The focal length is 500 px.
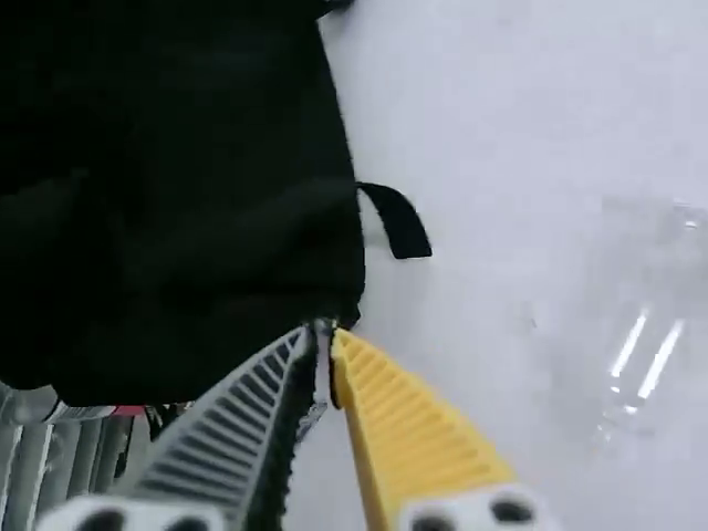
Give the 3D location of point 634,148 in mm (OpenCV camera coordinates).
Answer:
(130, -51, 228)

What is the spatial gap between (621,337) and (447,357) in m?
0.08

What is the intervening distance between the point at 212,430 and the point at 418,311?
0.18m

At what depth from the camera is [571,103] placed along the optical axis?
0.24m

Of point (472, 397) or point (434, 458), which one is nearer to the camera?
point (434, 458)

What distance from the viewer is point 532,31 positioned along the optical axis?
10.13 inches

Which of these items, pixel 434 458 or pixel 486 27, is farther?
pixel 486 27

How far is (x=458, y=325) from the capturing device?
254mm

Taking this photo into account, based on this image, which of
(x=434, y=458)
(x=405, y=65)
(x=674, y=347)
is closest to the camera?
(x=434, y=458)

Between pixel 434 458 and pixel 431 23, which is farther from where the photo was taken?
pixel 431 23

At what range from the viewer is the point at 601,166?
234mm

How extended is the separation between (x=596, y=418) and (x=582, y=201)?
98 millimetres

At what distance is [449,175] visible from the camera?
0.878 ft

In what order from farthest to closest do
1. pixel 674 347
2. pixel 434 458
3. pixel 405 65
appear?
1. pixel 405 65
2. pixel 674 347
3. pixel 434 458

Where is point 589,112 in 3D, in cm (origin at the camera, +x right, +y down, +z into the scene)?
(11.5, -7.1, 23.9)

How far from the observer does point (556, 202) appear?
0.789 feet

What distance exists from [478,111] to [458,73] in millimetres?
26

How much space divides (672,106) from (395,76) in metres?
0.14

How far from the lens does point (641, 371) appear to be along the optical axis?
0.707ft

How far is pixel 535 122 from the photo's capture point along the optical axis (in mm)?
250

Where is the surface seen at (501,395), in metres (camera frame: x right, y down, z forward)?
(0.074, 0.064, 0.240)

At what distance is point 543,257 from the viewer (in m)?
0.24

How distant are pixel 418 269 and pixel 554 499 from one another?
0.406ft
